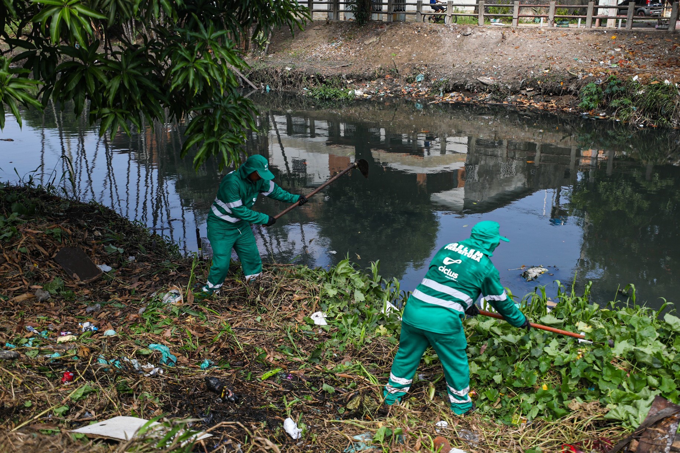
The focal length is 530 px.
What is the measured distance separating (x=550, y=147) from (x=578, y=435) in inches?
381

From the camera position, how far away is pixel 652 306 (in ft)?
18.5

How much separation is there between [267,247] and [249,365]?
10.0ft

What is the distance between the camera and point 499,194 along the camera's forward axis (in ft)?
30.1

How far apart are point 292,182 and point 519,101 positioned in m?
10.2

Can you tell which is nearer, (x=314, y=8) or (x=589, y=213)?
(x=589, y=213)

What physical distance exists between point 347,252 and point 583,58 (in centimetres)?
1423

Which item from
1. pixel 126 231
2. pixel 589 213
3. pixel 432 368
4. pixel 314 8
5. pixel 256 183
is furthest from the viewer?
pixel 314 8

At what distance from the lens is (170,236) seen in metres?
7.36

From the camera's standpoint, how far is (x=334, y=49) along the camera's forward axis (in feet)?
72.5

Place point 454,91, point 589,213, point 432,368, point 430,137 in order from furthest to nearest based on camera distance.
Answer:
point 454,91, point 430,137, point 589,213, point 432,368

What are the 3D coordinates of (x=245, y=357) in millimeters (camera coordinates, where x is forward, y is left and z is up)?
(4363, 780, -1075)

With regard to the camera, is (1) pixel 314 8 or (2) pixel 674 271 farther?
(1) pixel 314 8

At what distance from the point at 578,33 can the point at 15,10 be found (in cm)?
1882

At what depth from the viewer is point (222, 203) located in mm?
5297

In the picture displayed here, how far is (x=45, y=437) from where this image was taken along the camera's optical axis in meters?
2.73

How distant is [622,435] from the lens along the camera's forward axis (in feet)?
11.4

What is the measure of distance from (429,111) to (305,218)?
9.66 m

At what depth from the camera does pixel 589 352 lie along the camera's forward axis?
4.02 m

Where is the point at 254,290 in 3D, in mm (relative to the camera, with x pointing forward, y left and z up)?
(5484, 884, -663)

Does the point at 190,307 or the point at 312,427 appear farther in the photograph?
the point at 190,307

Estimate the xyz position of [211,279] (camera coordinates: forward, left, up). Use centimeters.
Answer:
(538, 130, -53)

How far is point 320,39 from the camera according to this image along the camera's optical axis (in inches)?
906
